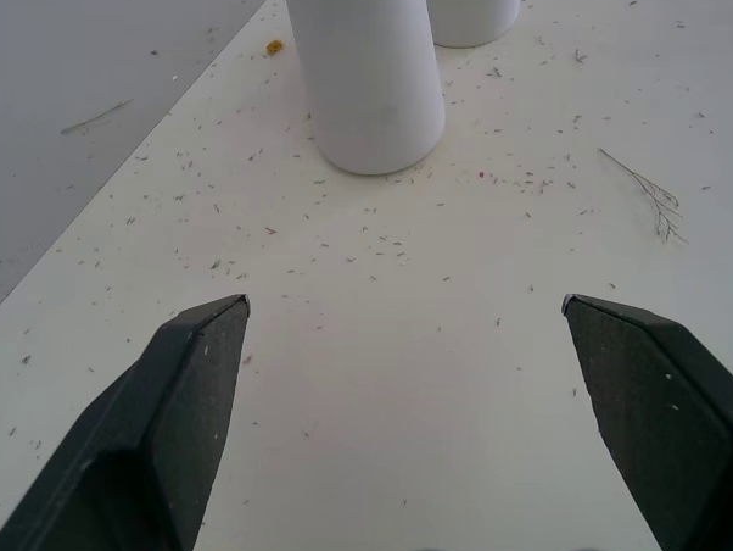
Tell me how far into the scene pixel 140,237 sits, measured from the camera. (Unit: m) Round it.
0.30
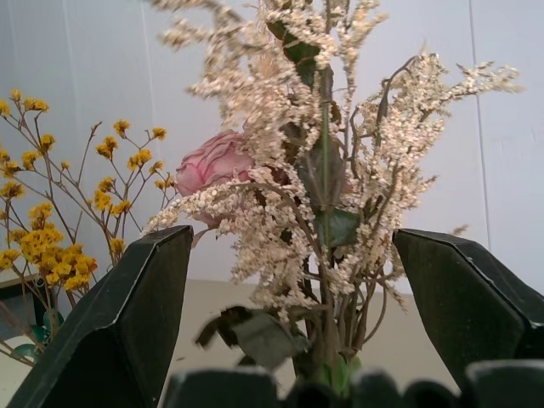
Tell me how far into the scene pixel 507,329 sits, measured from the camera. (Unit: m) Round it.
0.06
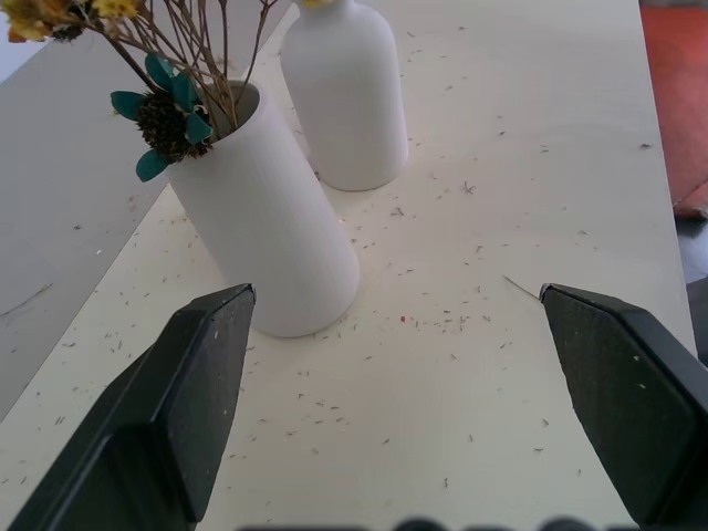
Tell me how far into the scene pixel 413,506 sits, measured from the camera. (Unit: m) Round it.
0.21
